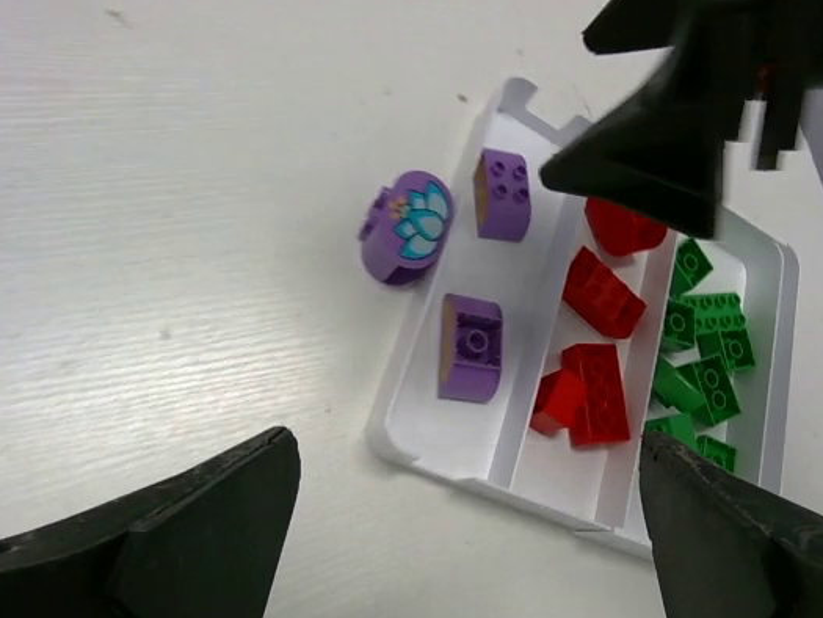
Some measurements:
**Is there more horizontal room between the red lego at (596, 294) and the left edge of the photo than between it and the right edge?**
Yes

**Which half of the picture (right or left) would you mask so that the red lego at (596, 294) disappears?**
Right

